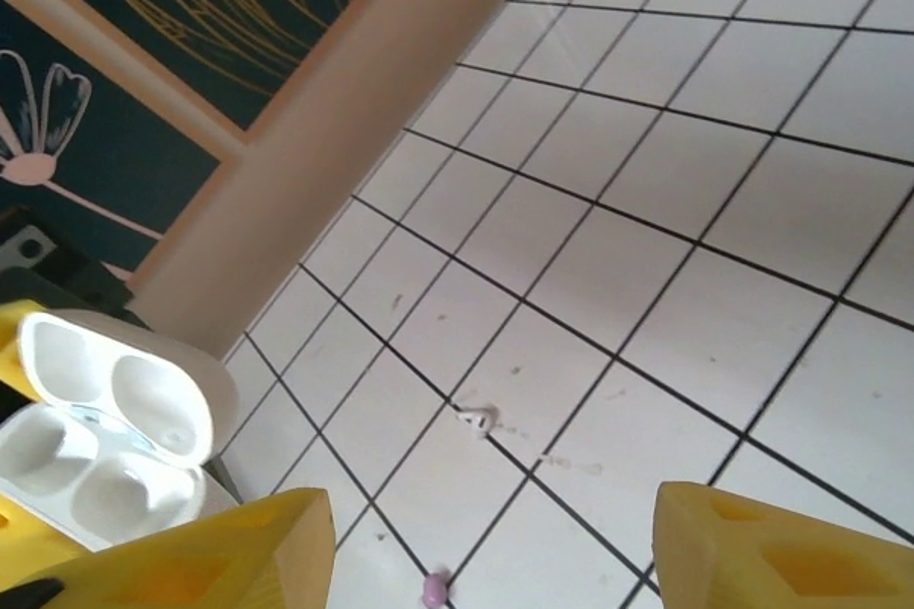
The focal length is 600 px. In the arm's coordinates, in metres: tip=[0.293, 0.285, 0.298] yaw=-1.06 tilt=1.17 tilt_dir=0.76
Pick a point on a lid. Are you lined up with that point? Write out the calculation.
Lid: pixel (76, 365)
Going straight down, the gripper lands: below the picture
Error right in the picture ≈ -0.086 m
Error up in the picture ≈ 0.038 m
Picture right, in the arm's axes = (cos(yaw), sin(yaw)) = (cos(-1.06), sin(-1.06)) = (0.489, -0.872)
Picture up, in the arm's axes = (-sin(yaw), cos(yaw)) = (0.872, 0.489)
Move = error right × picture right + error up × picture up = -0.086 × (0.489, -0.872) + 0.038 × (0.872, 0.489) = (-0.009, 0.094) m
Target = tip + move = (0.293, 0.285) + (-0.009, 0.094) = (0.284, 0.379) m
Distance to move = √((-0.009)² + 0.094²) = 0.094 m
Lined up (within 0.02 m)? 0.094 ≥ 0.02, so no
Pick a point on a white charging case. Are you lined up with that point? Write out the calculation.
White charging case: pixel (100, 459)
Going straight down, the gripper lands: below the picture
Error right in the picture ≈ -0.080 m
Error up in the picture ≈ 0.019 m
Picture right, in the arm's axes = (cos(yaw), sin(yaw)) = (cos(-1.06), sin(-1.06)) = (0.489, -0.872)
Picture up, in the arm's axes = (-sin(yaw), cos(yaw)) = (0.872, 0.489)
Move = error right × picture right + error up × picture up = -0.080 × (0.489, -0.872) + 0.019 × (0.872, 0.489) = (-0.023, 0.079) m
Target = tip + move = (0.293, 0.285) + (-0.023, 0.079) = (0.270, 0.364) m
Distance to move = √((-0.023)² + 0.079²) = 0.082 m
Lined up (within 0.02 m)? 0.082 ≥ 0.02, so no
